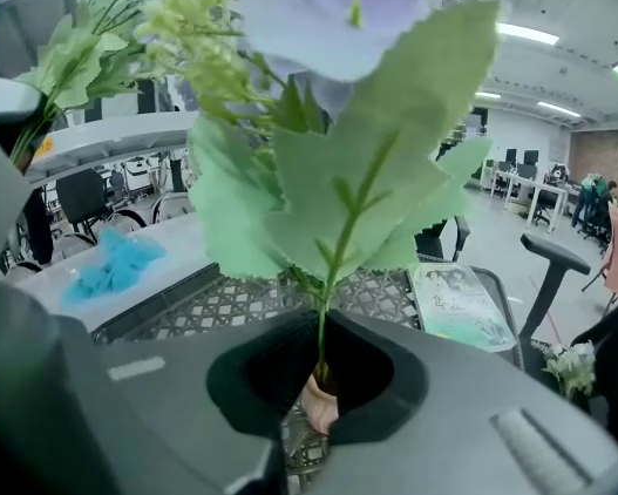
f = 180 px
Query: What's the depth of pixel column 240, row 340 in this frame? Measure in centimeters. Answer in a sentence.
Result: The distance from the camera to pixel column 240, row 340 comes out to 6.9 centimeters.
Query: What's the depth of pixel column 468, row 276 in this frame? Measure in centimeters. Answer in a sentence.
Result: The distance from the camera to pixel column 468, row 276 comes out to 28.7 centimeters.
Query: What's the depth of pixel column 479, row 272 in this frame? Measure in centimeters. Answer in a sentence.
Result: The distance from the camera to pixel column 479, row 272 comes out to 30.1 centimeters.
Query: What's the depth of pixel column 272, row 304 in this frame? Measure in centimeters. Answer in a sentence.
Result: The distance from the camera to pixel column 272, row 304 comes out to 33.0 centimeters.
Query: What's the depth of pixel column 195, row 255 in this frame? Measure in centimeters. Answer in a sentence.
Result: The distance from the camera to pixel column 195, row 255 comes out to 53.6 centimeters.
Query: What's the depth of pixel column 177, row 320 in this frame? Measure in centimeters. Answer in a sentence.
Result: The distance from the camera to pixel column 177, row 320 comes out to 29.4 centimeters.
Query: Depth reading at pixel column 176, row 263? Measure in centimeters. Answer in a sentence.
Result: From the viewpoint of this photo, pixel column 176, row 263 is 48.7 centimeters away.
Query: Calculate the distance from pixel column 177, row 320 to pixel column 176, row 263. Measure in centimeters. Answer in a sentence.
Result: Taking depth into account, pixel column 177, row 320 and pixel column 176, row 263 are 26.3 centimeters apart.
